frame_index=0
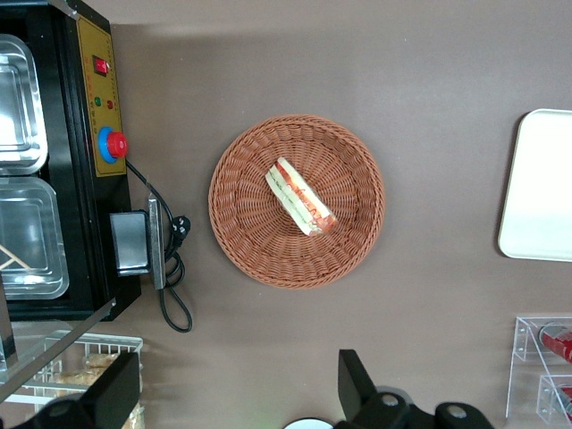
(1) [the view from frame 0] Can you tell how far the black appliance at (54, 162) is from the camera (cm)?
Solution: 49.3 cm.
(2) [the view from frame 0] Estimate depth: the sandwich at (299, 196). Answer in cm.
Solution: 57.0 cm.
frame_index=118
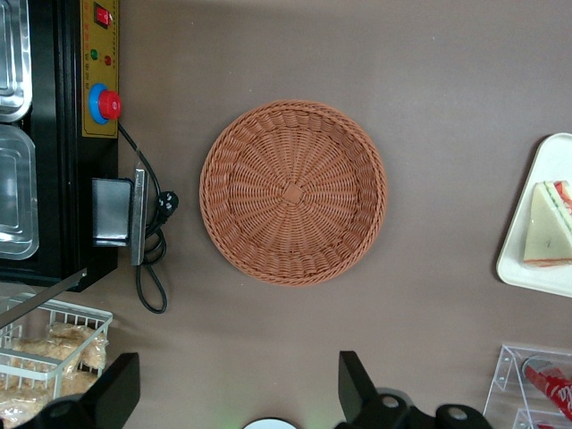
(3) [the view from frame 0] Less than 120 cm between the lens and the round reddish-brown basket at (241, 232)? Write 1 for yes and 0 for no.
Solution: 1
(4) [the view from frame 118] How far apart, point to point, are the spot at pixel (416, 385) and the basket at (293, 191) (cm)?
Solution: 44.1 cm.
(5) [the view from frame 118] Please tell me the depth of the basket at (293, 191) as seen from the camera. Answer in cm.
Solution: 57.5 cm.
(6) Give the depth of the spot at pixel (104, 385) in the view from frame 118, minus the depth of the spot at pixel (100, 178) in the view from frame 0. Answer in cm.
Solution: -41.9 cm.
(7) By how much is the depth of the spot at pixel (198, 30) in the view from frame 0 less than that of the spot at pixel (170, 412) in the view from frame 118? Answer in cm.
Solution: 10.5 cm.
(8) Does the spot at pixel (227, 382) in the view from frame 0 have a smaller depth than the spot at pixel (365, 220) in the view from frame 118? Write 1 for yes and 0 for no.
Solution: 0
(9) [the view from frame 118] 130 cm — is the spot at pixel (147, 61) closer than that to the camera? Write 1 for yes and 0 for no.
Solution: 1
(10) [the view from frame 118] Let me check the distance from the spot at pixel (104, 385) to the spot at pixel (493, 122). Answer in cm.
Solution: 63.4 cm.
